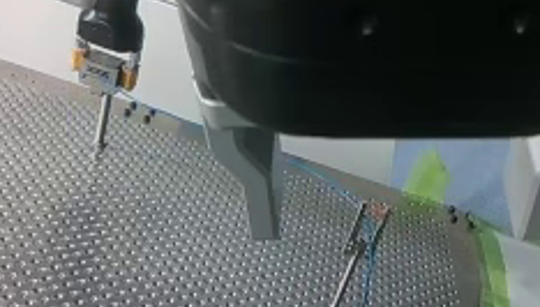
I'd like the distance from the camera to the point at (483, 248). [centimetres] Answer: 102.9 cm.
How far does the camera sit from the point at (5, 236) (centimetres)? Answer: 76.1 cm.
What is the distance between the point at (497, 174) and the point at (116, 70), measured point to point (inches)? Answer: 30.4 in.
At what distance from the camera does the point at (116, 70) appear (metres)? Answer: 0.885 m.
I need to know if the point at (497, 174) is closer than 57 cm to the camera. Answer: No.
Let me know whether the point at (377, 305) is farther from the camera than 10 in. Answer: Yes.
